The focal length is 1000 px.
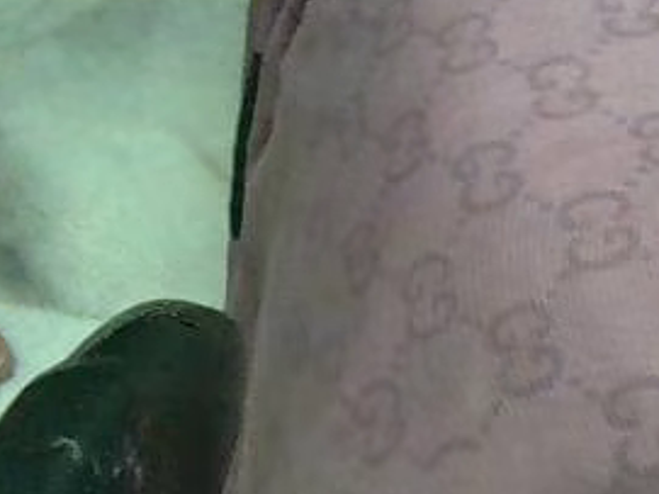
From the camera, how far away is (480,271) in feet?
0.532

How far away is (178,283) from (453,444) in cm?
53.9

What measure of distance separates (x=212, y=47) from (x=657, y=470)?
2.295ft

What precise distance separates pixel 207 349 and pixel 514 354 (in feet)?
0.234

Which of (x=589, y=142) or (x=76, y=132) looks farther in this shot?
(x=76, y=132)

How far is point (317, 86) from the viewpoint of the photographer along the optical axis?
237 millimetres

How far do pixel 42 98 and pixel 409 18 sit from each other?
0.617 meters

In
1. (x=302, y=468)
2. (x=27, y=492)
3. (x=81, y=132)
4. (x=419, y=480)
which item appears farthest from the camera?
(x=81, y=132)

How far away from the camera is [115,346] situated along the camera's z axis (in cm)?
8.5

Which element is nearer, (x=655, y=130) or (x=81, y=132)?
(x=655, y=130)

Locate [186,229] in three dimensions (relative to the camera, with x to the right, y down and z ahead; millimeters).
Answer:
(-96, -11, 705)

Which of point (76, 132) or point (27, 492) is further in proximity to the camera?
point (76, 132)

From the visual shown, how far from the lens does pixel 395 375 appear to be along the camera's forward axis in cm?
17.1

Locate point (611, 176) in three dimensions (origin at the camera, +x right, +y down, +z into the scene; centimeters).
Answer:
(4.6, -1.2, 15.8)

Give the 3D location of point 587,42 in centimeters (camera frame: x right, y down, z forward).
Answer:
(4.7, -3.7, 17.7)

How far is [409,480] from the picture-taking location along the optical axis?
6.37 inches

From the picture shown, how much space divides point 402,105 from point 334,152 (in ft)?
0.084

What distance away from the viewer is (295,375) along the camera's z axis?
0.205 metres

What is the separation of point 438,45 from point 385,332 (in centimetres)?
5.9

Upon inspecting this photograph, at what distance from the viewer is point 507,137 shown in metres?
0.172

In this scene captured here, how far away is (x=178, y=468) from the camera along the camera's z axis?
83 millimetres

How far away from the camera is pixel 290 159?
0.812ft

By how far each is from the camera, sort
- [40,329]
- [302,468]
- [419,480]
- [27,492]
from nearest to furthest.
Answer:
[27,492]
[419,480]
[302,468]
[40,329]
